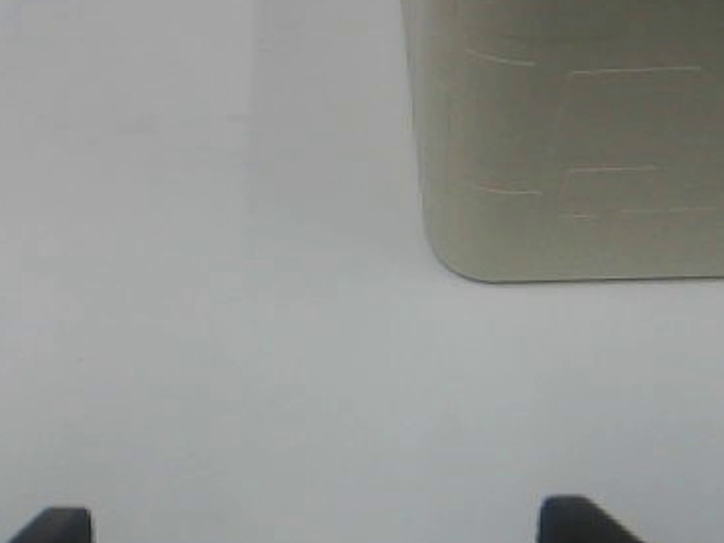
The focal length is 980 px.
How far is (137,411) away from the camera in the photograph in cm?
42.0

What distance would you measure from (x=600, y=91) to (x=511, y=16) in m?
0.049

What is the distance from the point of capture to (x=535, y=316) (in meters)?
0.459

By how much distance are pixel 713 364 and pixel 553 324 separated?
70 millimetres

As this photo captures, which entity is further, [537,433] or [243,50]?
[243,50]

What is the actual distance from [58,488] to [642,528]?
0.234 m

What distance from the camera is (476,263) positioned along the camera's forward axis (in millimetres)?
460

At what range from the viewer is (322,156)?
530 millimetres

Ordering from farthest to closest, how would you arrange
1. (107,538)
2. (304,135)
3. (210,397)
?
(304,135), (210,397), (107,538)

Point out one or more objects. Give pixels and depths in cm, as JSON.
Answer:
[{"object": "beige basket", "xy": [661, 97], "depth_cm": 38.3}]

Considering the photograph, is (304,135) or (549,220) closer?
(549,220)

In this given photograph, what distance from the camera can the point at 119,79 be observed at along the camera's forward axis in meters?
0.571

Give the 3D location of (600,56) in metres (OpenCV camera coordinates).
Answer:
(0.086, -0.077, 0.367)

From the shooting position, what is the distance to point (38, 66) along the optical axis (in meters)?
0.579

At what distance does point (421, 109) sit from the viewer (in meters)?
0.448

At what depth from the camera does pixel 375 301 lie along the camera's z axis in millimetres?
464

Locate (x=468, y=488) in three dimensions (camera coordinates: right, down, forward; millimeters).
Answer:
(43, 88, 400)

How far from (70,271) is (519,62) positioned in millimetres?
237
